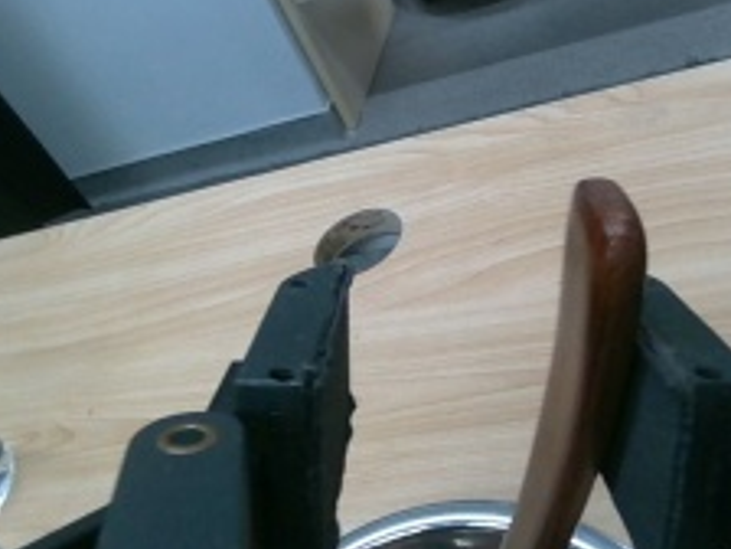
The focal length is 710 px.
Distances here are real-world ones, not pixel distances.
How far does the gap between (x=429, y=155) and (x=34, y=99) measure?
1591mm

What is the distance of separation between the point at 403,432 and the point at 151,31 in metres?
1.501

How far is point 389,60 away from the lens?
5.988 feet

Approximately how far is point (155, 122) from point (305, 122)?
0.363 m

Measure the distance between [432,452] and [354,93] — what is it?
4.986ft

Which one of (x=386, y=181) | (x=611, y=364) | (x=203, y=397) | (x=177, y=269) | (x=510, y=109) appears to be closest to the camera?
(x=611, y=364)

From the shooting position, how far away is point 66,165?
1838mm

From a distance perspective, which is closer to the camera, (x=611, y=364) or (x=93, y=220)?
(x=611, y=364)

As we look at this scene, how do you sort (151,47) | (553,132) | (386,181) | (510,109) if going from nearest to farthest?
(553,132), (386,181), (510,109), (151,47)

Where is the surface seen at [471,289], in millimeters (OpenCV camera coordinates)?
(47, 6, 308)

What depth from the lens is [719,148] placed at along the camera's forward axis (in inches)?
11.96

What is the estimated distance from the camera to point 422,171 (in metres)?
0.387

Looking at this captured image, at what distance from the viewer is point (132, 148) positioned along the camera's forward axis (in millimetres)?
1791

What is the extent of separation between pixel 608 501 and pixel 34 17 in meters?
1.692

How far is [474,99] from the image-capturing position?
1530 mm

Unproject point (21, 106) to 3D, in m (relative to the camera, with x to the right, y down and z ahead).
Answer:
(-0.818, -0.401, 1.733)

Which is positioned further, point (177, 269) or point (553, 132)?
point (177, 269)

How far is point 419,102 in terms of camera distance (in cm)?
161.4

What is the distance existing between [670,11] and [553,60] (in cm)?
25.9

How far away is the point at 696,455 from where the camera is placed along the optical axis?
0.224 ft

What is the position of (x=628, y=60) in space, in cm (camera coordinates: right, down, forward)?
(52.8, -43.0, 139.2)

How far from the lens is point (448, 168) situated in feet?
1.242

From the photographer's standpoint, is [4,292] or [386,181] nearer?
[386,181]
